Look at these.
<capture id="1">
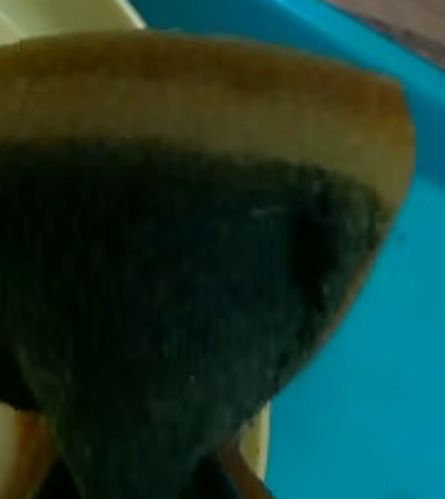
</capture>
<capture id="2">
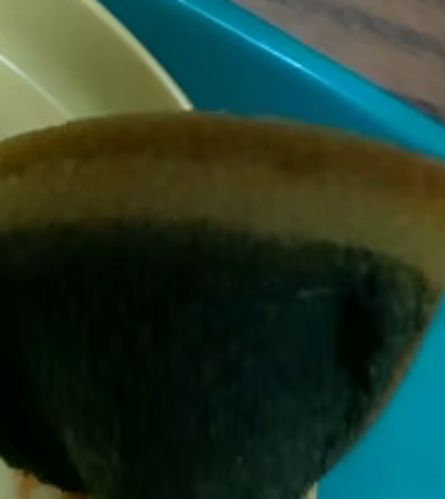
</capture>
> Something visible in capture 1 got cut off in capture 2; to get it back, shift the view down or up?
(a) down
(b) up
a
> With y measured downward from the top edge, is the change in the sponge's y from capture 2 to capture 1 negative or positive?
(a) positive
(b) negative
b
